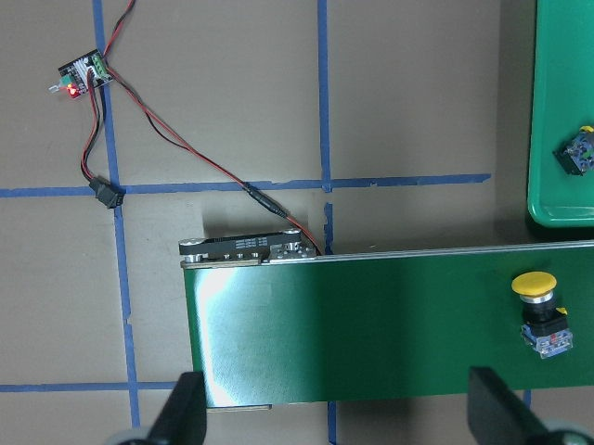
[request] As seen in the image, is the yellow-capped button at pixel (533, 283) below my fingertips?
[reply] no
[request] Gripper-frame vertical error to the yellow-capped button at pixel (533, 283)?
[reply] 0.029 m down
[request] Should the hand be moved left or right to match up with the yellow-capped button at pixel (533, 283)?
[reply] right
